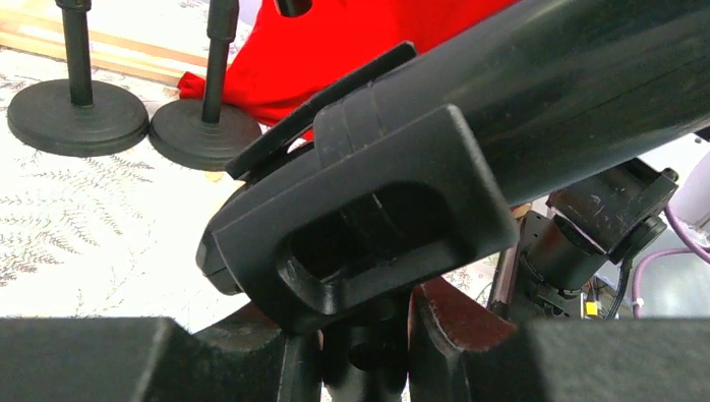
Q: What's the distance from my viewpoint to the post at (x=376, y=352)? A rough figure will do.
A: 4 inches
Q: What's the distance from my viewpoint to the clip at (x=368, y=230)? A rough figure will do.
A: 3 inches
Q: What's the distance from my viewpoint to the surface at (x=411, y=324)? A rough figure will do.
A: 4 inches
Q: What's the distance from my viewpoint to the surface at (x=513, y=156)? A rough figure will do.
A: 3 inches
